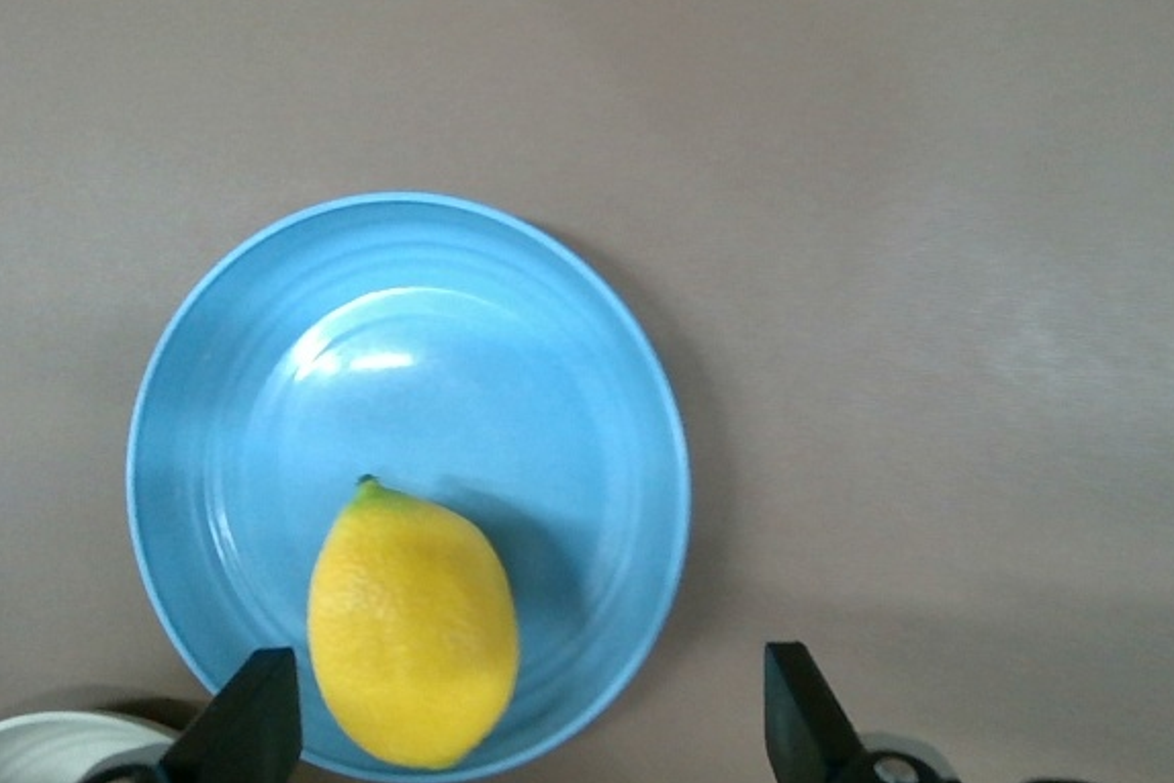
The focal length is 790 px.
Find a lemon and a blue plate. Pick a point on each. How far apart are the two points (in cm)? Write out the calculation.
Lemon: at (410, 600), depth ≈ 21.9 cm
Blue plate: at (420, 342), depth ≈ 28.0 cm
Offset in the image plane ≈ 7.4 cm
Depth offset = 28.0 - 21.9 = 6.1 cm
Distance = sqrt(offset in the image plane^2 + depth offset^2) = sqrt(7.4^2 + 6.1^2) = 9.6 cm
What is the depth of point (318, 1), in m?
0.29
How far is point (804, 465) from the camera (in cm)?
26.1
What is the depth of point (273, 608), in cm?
29.0
